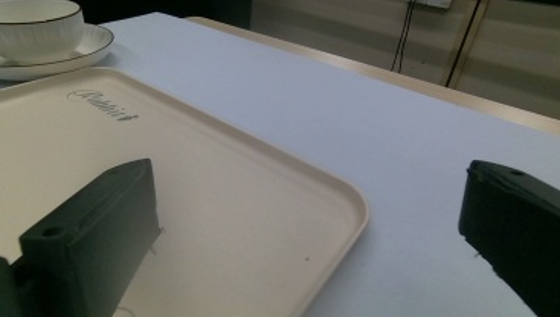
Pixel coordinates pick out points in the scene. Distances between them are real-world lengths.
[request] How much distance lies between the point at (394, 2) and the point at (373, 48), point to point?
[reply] 7.9 in
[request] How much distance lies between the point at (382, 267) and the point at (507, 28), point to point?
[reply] 52.9 in
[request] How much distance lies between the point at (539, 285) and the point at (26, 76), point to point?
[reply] 18.2 in
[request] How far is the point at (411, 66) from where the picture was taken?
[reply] 55.2 in
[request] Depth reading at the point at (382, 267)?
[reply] 8.2 in
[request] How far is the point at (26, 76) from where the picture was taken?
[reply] 14.3 in
